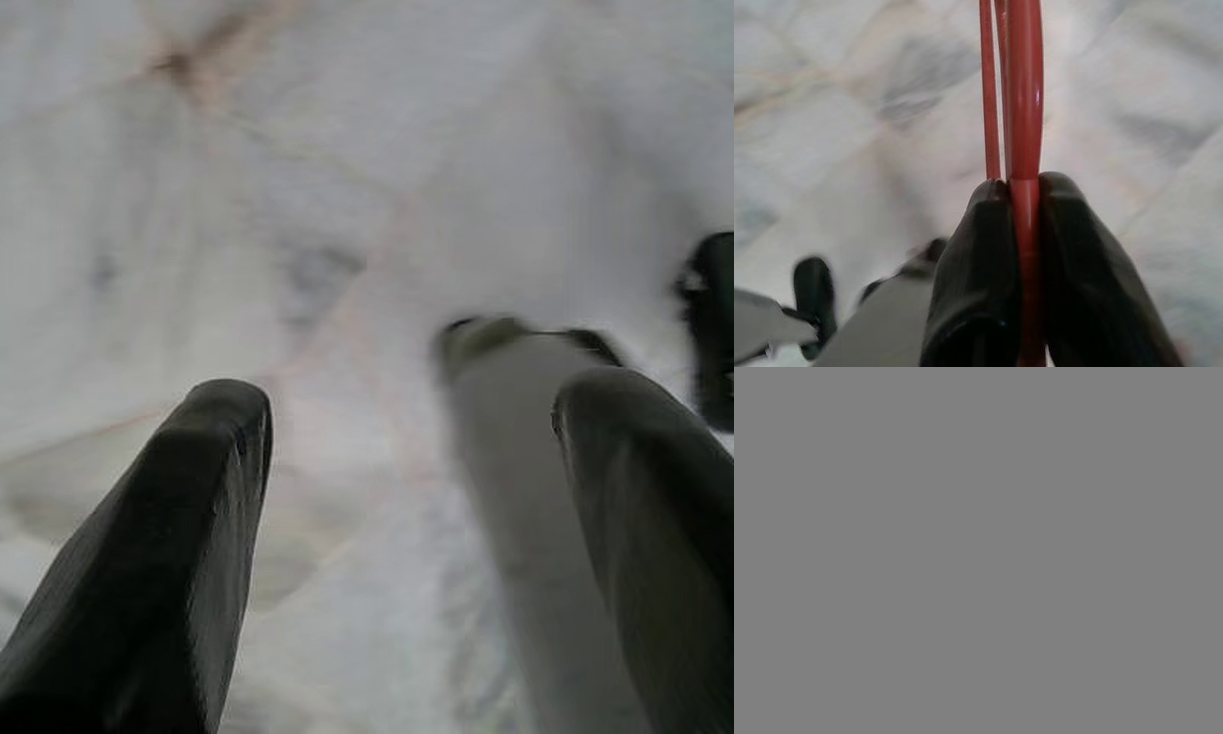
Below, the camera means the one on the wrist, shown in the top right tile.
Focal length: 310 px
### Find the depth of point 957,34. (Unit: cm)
Its depth is about 66.5 cm.

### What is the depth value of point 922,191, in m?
The depth is 0.655 m.

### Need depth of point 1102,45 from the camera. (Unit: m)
I'd say 0.713 m.

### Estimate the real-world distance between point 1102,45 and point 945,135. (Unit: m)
Best guess: 0.421 m.

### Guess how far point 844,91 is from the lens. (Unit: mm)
The camera is 665 mm from point 844,91.

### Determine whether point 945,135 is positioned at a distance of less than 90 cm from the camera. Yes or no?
Yes

